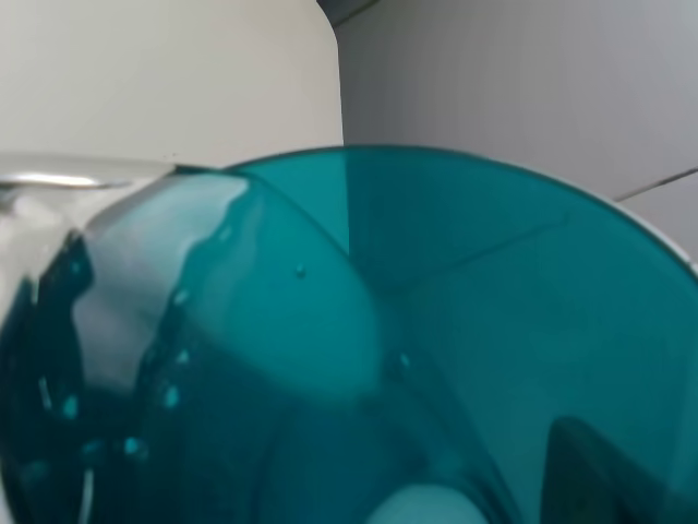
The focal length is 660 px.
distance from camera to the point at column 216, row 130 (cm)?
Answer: It's 34.4cm away.
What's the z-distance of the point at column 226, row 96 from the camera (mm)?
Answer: I'd say 363mm.
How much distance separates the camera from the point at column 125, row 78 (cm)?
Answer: 29.6cm, roughly.
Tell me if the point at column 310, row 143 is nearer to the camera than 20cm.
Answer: nope
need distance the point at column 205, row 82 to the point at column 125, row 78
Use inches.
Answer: The distance is about 2.4in.
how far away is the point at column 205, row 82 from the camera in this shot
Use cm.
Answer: I'd estimate 35.1cm.
